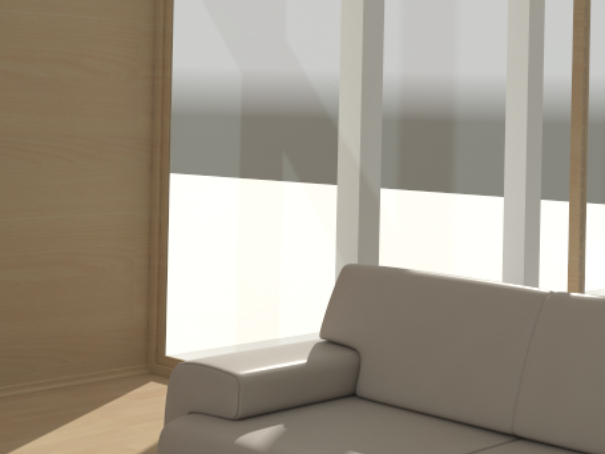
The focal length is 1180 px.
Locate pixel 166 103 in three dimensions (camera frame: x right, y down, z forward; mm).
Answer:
(-716, -655, 6237)

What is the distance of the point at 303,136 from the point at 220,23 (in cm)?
84

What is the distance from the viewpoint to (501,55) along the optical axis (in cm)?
463

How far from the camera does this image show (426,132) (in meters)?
4.94

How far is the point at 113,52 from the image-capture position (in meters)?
6.08

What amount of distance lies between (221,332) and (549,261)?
2.03 metres

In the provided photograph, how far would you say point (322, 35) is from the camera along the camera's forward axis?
17.6ft

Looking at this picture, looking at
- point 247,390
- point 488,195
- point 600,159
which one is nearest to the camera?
point 247,390

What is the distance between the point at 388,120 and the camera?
5.09 meters

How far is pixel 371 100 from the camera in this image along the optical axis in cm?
516

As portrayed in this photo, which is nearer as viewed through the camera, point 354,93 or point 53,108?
point 354,93

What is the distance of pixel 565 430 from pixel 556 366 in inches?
7.3

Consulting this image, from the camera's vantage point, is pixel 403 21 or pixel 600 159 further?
pixel 403 21

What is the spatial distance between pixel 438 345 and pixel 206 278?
248cm

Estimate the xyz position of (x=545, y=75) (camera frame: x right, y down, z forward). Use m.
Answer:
(0.94, -0.58, 4.49)

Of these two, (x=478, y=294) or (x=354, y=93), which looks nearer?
(x=478, y=294)

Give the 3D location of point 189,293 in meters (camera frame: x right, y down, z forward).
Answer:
(-0.58, 0.34, 6.16)

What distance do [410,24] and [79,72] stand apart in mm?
1860

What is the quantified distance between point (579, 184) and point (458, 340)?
100 centimetres

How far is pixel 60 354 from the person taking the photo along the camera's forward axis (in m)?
6.03

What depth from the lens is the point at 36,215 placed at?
586cm

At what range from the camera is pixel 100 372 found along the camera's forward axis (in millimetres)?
6184

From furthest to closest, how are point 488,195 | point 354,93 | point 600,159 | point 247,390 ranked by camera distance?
point 354,93 → point 488,195 → point 600,159 → point 247,390
